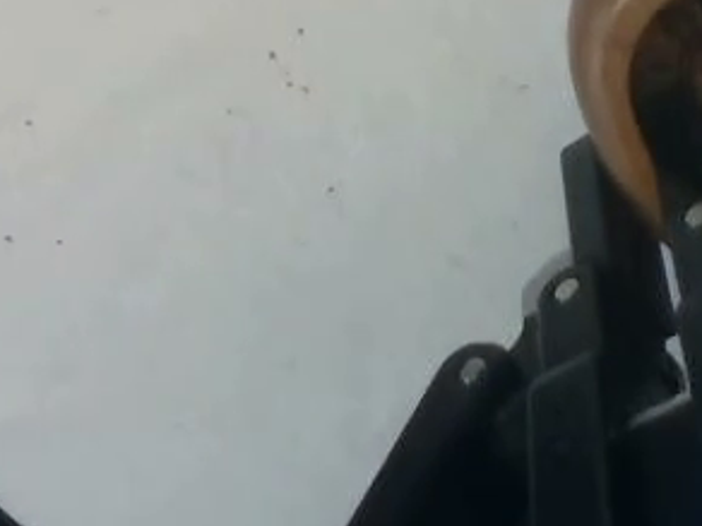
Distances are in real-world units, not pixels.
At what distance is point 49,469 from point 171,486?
67 mm

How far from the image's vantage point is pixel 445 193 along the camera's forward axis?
45.0cm

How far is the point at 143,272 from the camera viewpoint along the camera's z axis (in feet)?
1.773

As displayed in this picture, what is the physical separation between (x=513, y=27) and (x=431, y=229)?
0.083m

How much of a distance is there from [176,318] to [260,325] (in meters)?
0.037

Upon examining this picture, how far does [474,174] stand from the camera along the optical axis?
440 mm

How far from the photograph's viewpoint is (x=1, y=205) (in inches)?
21.70

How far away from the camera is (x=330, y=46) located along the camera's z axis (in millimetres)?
435

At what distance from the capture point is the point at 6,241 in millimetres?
564

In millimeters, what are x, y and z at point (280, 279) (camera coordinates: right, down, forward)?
(-24, 6, 509)

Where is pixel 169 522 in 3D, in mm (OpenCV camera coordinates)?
(-80, 114, 642)

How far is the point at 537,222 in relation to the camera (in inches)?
17.33

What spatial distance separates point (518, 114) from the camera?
419 mm

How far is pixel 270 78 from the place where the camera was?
0.453m

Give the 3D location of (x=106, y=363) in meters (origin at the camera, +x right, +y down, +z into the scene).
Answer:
(-0.096, 0.040, 0.586)

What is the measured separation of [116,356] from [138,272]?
0.176 feet

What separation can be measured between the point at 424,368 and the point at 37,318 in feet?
0.558
